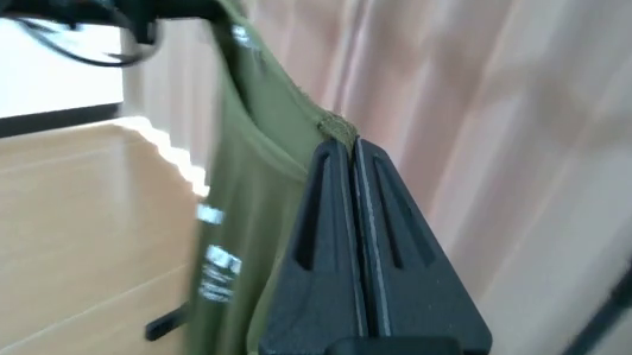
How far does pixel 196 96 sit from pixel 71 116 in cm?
88.4

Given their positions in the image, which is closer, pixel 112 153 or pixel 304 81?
pixel 304 81

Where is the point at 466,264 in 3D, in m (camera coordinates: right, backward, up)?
(0.337, -0.861, -0.194)

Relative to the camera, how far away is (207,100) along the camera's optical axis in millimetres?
1230

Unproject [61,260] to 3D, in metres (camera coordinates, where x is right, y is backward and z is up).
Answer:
(-0.756, -1.150, -0.247)

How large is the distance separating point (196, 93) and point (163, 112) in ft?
0.86

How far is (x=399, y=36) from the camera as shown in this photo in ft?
2.52

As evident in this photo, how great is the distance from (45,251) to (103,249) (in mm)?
163

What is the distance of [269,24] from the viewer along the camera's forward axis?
98.5 cm

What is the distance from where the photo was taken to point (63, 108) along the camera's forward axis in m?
1.75

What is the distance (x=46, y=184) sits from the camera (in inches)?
55.21

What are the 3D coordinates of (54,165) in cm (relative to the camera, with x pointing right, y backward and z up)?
(-100.9, -148.5, 4.6)

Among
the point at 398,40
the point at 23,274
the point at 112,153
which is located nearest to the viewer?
the point at 398,40

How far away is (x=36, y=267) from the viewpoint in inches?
44.13

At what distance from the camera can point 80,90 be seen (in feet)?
5.75

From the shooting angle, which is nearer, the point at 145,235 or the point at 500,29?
the point at 500,29

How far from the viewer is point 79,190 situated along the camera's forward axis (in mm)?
1396

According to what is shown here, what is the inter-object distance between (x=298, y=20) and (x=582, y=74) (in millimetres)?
560

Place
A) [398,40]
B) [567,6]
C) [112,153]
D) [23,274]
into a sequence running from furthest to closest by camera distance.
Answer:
[112,153]
[23,274]
[398,40]
[567,6]

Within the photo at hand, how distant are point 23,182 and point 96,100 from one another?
53.7 cm

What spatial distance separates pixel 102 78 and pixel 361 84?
1340 mm

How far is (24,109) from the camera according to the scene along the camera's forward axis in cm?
165.5
